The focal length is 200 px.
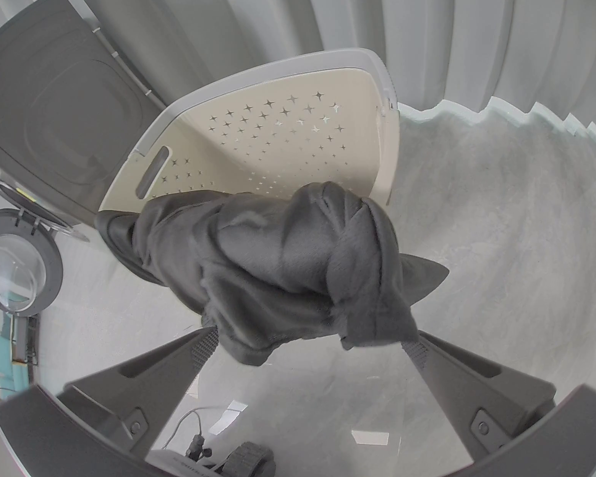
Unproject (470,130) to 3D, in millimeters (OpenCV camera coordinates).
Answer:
(560, -350, 457)

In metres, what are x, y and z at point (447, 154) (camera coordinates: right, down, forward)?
(0.432, -0.240, 0.458)

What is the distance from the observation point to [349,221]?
76 millimetres

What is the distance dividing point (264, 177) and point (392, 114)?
38.6 centimetres

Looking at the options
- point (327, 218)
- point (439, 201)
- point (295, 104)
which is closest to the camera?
point (327, 218)

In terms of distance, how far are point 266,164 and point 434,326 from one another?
1.616ft

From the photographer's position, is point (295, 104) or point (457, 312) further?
point (457, 312)

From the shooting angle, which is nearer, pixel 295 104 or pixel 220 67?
pixel 295 104

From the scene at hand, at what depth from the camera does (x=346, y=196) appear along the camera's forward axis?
0.083 m

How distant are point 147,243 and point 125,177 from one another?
7.61 inches

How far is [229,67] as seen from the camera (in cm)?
47.3

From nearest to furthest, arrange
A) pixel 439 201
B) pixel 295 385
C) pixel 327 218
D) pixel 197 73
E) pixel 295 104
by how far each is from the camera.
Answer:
pixel 327 218 → pixel 295 104 → pixel 295 385 → pixel 439 201 → pixel 197 73

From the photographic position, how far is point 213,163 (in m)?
0.402

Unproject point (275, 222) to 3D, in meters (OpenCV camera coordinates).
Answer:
(-0.010, -0.007, 0.089)

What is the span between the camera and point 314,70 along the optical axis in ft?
0.684

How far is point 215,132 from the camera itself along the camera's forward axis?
34.9cm

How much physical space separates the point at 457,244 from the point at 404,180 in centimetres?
21.1

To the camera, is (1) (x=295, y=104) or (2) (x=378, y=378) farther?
(2) (x=378, y=378)

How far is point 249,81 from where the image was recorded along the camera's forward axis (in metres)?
0.245

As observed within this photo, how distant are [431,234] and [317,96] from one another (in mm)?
375

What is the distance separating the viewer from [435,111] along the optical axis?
520 mm

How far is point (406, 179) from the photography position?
0.472 meters

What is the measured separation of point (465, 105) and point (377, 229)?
0.795 metres
